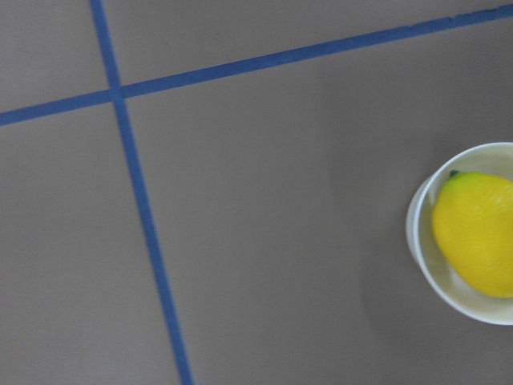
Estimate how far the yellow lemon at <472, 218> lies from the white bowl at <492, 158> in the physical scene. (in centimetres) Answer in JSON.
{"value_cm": 4.9}
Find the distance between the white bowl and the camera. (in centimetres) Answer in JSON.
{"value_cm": 26.3}
